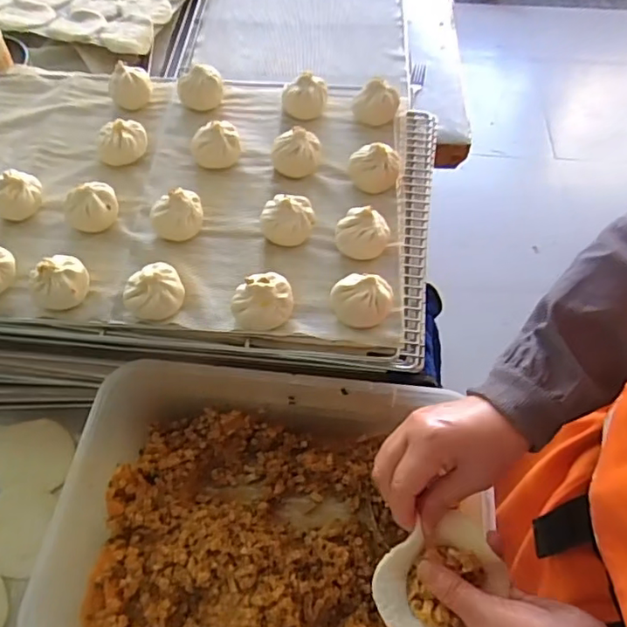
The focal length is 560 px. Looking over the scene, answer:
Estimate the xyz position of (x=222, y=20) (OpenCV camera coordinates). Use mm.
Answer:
(-171, -550, 1044)

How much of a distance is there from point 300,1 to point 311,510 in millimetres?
929

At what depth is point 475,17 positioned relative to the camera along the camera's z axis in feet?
7.864

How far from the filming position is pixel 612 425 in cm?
33.6

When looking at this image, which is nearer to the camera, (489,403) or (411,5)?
(489,403)

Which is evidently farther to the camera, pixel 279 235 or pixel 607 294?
pixel 279 235

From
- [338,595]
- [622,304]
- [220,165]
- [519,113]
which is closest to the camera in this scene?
[622,304]

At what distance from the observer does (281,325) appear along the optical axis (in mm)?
554

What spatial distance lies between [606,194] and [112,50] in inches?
65.36

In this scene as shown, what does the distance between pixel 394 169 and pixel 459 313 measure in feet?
3.745

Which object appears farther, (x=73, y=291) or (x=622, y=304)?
(x=73, y=291)

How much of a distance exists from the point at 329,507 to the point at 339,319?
0.218 meters

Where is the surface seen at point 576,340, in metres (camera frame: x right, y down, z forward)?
(0.191, 0.019, 0.404)

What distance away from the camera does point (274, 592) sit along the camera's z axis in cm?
51.3

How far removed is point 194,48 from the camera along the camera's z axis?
100.1 centimetres

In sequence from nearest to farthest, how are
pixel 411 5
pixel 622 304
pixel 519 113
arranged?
pixel 622 304 < pixel 411 5 < pixel 519 113

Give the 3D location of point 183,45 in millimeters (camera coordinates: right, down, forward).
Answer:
(-236, -486, 1010)

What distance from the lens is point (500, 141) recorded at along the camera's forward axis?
6.680 feet

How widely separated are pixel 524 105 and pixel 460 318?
3.479ft

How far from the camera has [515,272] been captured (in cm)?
176.8

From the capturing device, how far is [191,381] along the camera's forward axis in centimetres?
57.9

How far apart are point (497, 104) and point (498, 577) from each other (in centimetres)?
211.4

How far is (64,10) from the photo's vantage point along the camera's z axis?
1.000 metres
